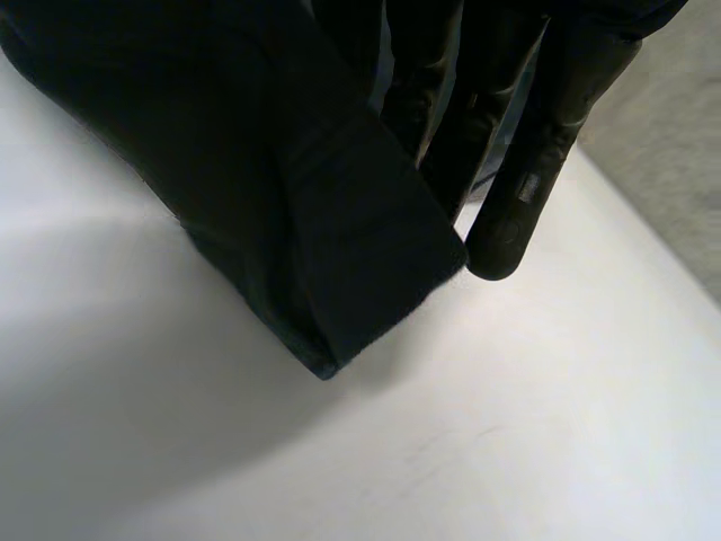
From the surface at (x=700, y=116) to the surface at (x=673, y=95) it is 4 centimetres.
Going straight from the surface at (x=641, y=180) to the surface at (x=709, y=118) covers 9 centimetres.
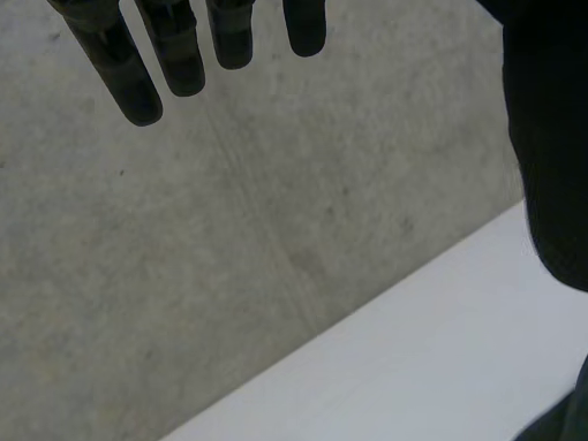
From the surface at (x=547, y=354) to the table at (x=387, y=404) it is 17 centimetres.
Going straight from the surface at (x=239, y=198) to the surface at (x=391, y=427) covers 34 centimetres.
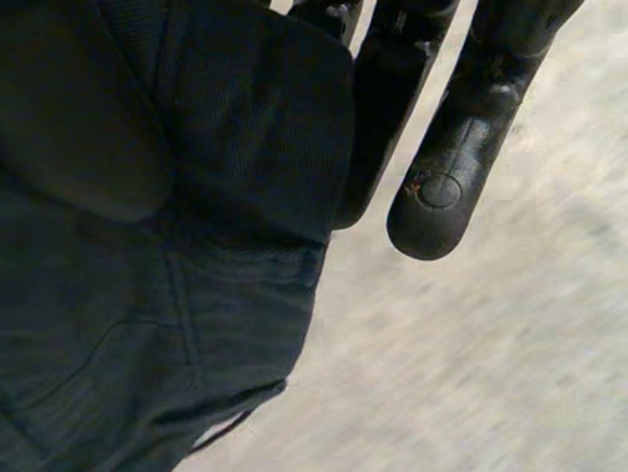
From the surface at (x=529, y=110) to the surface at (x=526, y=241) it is 13 centimetres.
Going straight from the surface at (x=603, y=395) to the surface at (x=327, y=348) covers 26 centimetres.
